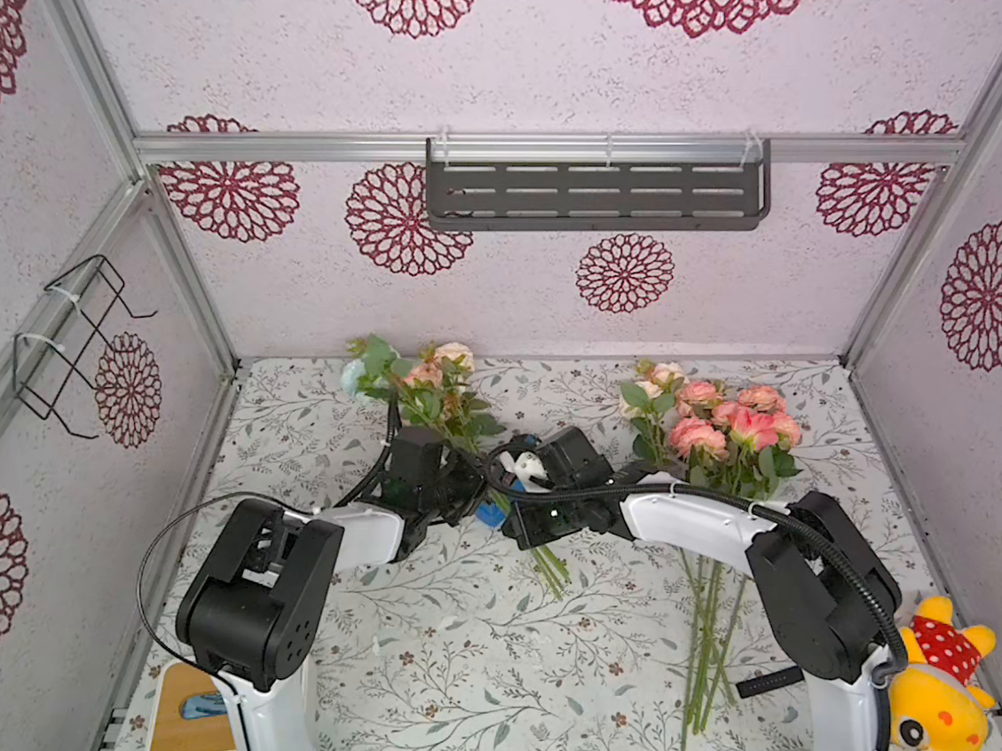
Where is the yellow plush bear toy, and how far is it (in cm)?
(945, 704), 78.1 cm
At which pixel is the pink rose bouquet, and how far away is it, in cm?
(700, 426), 106.2 cm
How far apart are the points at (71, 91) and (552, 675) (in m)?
0.984
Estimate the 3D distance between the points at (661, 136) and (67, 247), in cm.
81.0
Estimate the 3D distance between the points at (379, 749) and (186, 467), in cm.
61.7
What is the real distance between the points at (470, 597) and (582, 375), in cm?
47.7
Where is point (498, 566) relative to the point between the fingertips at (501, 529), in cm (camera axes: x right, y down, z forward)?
-0.6, 6.0, 2.9
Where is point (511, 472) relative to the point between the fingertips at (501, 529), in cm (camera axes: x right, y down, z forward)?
1.4, -8.5, -5.4
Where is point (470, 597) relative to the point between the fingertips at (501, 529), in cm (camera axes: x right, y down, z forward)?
-4.4, 9.7, -0.3
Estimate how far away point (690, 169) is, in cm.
95.9
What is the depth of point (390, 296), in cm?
117.4
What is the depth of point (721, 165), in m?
0.986
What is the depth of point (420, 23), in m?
0.838
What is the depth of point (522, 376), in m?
1.222
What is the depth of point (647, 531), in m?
0.684
